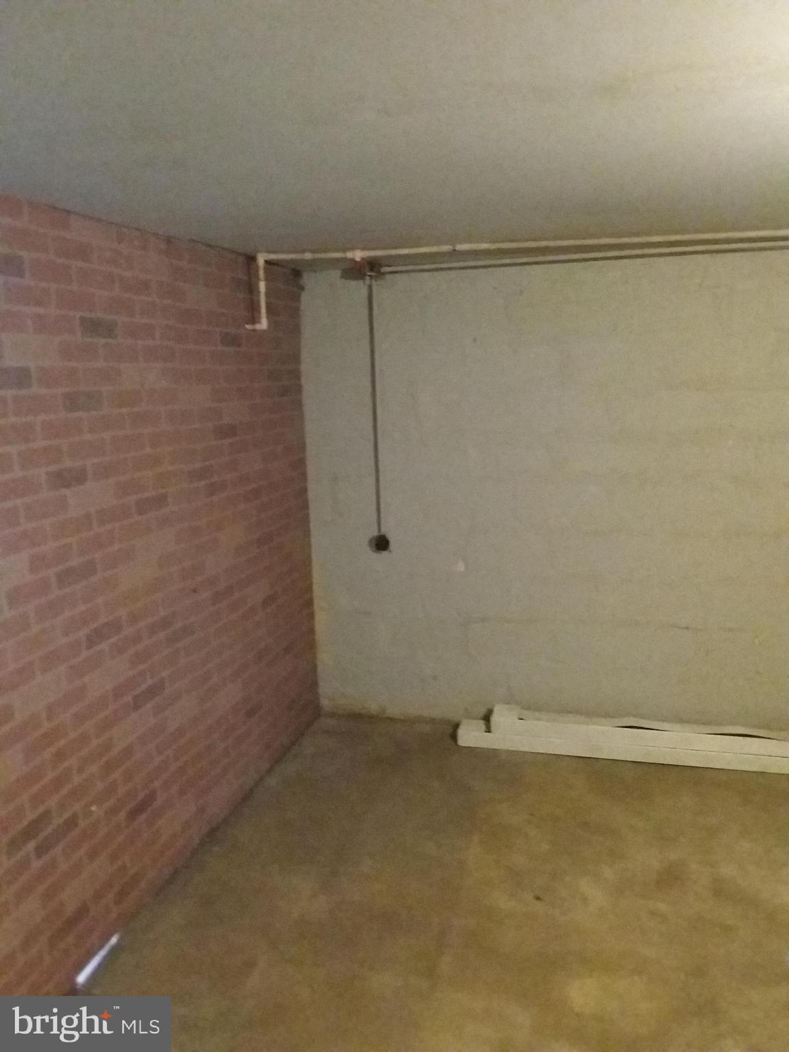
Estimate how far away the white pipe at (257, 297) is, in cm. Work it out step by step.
Edges: (263, 254), (255, 331)
Actual span ≈ 30.5 cm
Span in the image = sqrt((263 - 255)^2 + (331 - 254)^2) = 77 px
Focal length ≈ 820 px
Distance from the camera = focal length * actual span / span in the image = 820 * 30.5 / 77 = 324.8 cm
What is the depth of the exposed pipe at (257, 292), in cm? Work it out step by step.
Edges: (257, 254), (257, 331)
Actual span ≈ 30.7 cm
Span in the image = 331 - 254 = 77 px
Distance from the camera = focal length * actual span / span in the image = 820 * 30.7 / 77 = 326.9 cm
